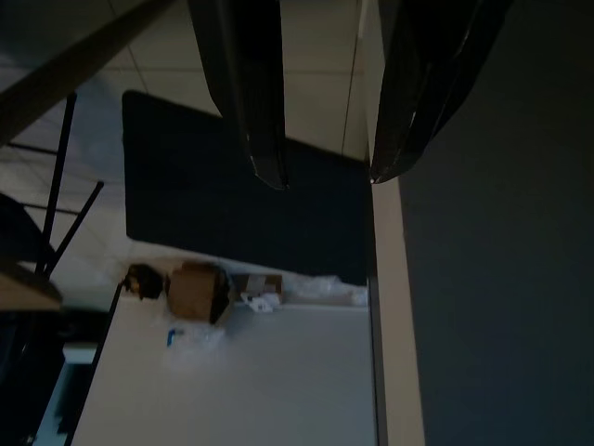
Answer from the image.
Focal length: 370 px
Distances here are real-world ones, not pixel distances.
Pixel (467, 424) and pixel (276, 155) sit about 287 mm from each other.
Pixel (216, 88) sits 69 mm from the camera.
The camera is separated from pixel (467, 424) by 279 mm.
